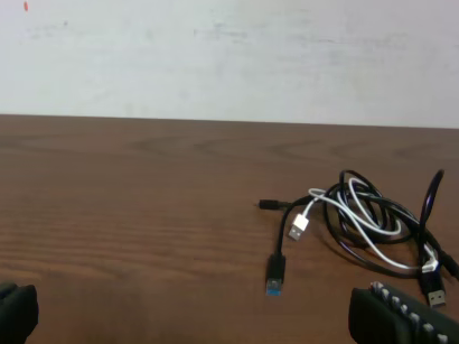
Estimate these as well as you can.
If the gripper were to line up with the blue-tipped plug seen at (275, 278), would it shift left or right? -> The blue-tipped plug seen at (275, 278)? right.
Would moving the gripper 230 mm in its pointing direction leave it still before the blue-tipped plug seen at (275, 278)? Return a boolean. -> False
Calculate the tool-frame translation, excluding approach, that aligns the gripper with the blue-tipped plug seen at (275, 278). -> Shift 70 mm to the right and 150 mm down.
